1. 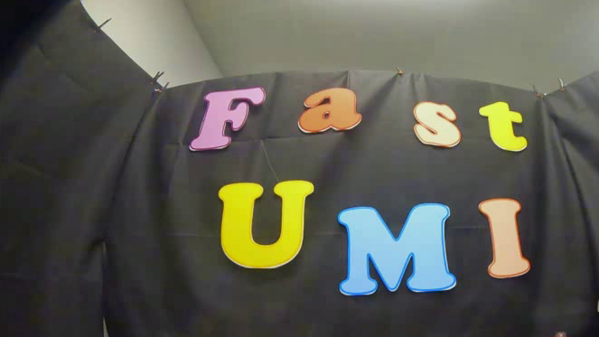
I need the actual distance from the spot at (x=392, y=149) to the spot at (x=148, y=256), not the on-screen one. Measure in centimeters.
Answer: I get 96.9 cm.
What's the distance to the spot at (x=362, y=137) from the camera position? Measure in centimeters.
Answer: Looks like 104.1 cm.
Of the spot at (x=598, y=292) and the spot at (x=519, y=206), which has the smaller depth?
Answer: The spot at (x=598, y=292) sits closer.
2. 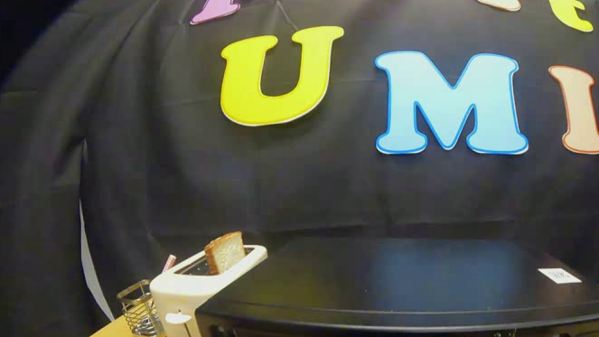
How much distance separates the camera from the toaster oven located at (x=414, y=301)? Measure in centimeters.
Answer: Its depth is about 15.8 cm.
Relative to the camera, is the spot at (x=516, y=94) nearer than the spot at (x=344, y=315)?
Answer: nope
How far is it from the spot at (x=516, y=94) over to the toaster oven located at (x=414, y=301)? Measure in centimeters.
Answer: The distance is about 66.0 cm.
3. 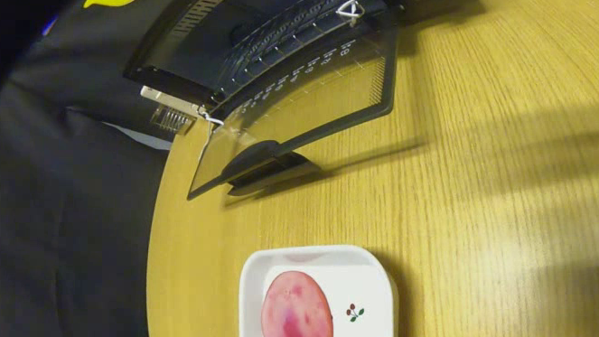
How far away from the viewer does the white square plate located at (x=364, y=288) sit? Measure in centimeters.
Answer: Roughly 15.1 cm from the viewpoint.
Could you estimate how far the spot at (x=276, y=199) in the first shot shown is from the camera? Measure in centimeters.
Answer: 96.5 cm, roughly.
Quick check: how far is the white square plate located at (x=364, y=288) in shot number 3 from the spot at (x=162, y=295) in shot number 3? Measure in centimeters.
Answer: Approximately 48.7 cm.
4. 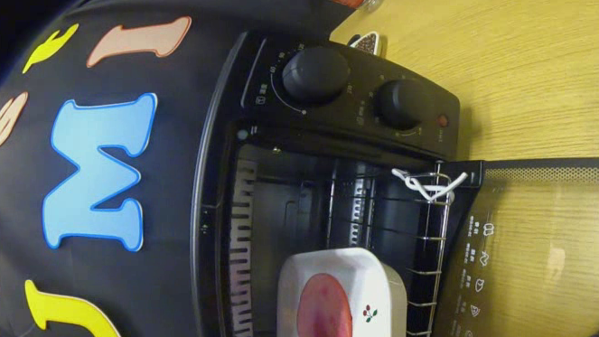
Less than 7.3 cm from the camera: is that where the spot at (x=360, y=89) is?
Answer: nope
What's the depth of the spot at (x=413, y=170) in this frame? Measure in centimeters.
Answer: That's 19.2 cm.
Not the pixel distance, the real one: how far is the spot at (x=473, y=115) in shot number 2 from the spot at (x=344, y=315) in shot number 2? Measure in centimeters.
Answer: 60.1 cm
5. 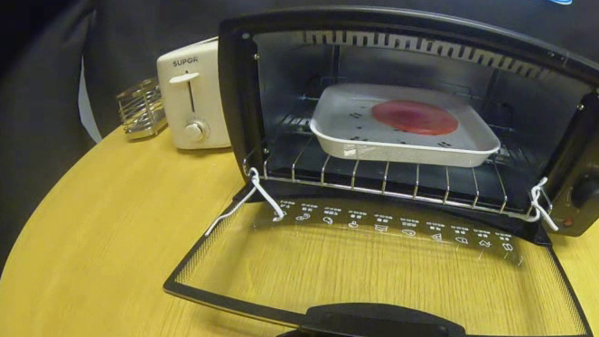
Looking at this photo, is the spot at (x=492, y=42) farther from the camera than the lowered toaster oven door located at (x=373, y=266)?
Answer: nope
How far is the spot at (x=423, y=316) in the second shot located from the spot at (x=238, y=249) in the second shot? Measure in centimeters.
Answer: Straight line: 39.5 cm.
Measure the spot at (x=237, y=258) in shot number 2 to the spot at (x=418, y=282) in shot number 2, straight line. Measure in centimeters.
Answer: Somewhere around 34.2 cm.
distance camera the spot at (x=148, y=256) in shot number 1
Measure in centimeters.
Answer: Depth: 94.3 cm.
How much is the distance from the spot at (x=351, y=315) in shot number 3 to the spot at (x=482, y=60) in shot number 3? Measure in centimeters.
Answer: ~20.6 cm
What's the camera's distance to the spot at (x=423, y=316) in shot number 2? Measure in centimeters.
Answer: The camera is 13.6 cm from the spot at (x=423, y=316) in shot number 2.
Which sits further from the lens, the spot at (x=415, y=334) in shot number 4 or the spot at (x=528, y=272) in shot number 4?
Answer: That would be the spot at (x=415, y=334) in shot number 4.
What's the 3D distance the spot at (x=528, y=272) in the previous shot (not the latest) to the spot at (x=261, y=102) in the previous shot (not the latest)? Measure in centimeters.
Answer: ~19.8 cm
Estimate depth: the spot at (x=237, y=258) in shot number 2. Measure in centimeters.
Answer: About 46.2 cm from the camera.
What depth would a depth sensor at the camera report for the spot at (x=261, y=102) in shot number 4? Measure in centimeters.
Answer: Approximately 15.2 cm.
